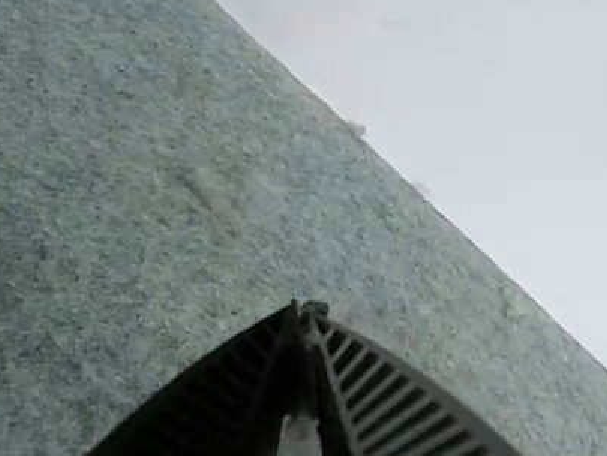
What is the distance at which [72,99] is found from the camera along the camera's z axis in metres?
0.30

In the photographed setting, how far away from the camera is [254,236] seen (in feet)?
1.05

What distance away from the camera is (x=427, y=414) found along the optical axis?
98mm

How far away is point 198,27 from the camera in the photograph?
0.41m

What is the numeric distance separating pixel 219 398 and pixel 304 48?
368 mm

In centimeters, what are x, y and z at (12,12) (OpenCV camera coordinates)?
(-12.9, -9.6, 30.8)

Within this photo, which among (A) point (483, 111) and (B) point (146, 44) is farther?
(A) point (483, 111)

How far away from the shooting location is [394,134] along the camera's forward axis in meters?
0.46

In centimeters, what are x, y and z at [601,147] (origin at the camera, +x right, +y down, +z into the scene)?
(18.9, -5.1, 41.9)

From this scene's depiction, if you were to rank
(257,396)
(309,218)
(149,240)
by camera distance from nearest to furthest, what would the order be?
1. (257,396)
2. (149,240)
3. (309,218)

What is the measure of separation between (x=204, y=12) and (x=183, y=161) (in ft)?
0.47

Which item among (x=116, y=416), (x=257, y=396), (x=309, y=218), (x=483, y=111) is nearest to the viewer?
(x=257, y=396)

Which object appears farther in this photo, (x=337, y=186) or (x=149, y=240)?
(x=337, y=186)

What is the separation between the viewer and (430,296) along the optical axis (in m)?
0.39

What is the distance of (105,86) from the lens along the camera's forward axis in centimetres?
31.8

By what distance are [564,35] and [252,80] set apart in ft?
0.62

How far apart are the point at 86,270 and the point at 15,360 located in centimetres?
4.5

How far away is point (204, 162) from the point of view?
331 mm

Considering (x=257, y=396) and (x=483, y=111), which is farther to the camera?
(x=483, y=111)

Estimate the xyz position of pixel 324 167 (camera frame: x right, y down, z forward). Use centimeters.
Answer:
(1.3, -3.6, 40.2)

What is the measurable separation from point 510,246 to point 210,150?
0.24m

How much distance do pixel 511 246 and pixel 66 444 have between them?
346 mm

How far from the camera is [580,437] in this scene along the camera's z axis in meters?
0.41
